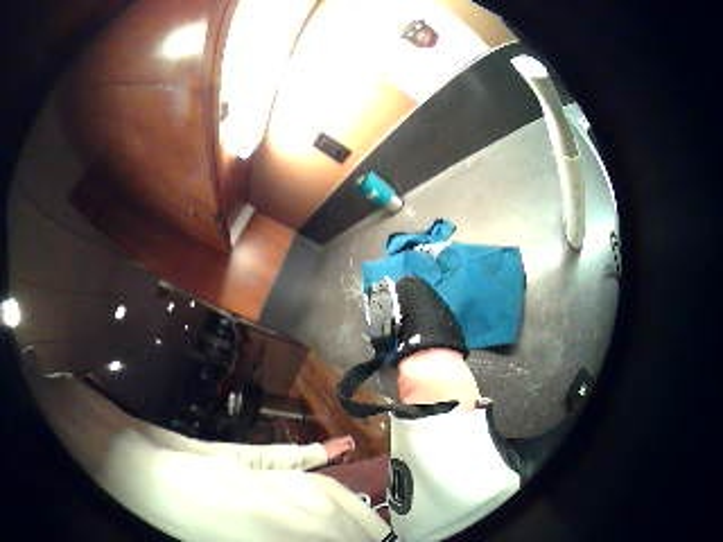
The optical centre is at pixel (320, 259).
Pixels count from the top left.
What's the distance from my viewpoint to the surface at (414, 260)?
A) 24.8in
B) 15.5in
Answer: B
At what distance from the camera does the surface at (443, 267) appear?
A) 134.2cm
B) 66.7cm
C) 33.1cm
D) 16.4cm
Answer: C
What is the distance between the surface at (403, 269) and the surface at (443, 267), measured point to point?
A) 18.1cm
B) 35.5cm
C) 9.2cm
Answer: C
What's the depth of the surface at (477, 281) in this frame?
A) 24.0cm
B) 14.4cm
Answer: A
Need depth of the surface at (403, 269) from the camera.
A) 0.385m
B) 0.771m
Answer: A
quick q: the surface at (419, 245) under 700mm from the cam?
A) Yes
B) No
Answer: A
